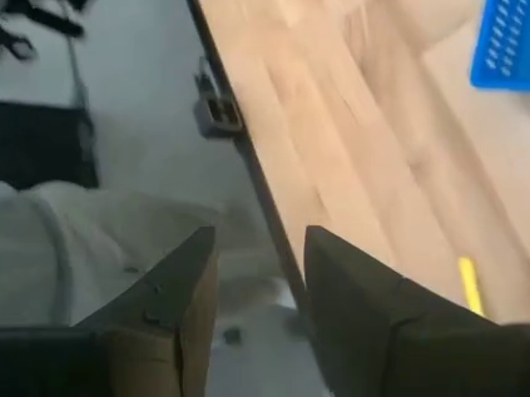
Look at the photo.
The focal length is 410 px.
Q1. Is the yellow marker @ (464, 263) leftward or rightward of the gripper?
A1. right

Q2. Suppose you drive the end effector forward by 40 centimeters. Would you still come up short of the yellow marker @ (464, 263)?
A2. nope

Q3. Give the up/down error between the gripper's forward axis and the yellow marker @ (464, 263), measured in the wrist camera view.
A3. 12.2 centimeters down

